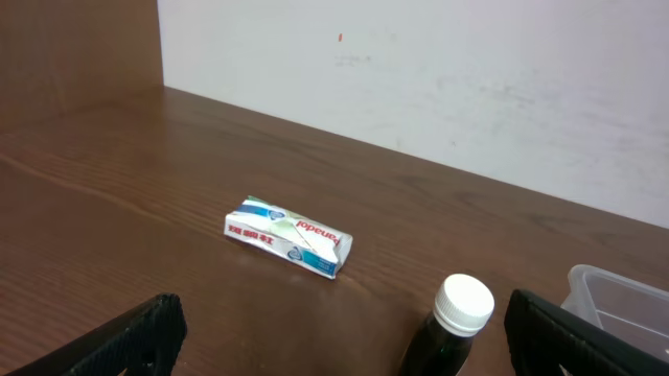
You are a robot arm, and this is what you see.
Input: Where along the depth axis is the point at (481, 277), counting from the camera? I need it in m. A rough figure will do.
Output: 0.37 meters
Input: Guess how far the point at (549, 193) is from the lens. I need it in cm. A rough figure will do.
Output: 57 centimeters
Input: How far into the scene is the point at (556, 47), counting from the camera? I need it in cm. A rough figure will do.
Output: 47 centimeters
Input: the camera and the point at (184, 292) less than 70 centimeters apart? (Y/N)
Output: Y
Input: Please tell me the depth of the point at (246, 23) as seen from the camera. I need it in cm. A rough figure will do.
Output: 58 centimeters
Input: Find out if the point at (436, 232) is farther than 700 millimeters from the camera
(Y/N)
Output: N
